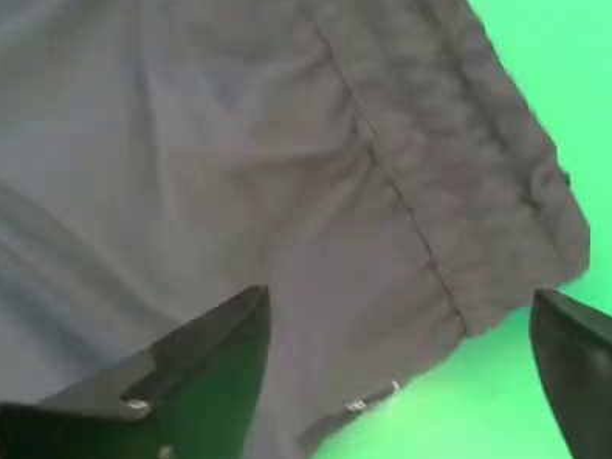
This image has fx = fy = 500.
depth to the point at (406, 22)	6 inches
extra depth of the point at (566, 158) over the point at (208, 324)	4 inches
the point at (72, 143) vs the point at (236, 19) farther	The point at (72, 143)
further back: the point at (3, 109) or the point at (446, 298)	The point at (3, 109)
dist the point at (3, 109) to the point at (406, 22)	7 inches
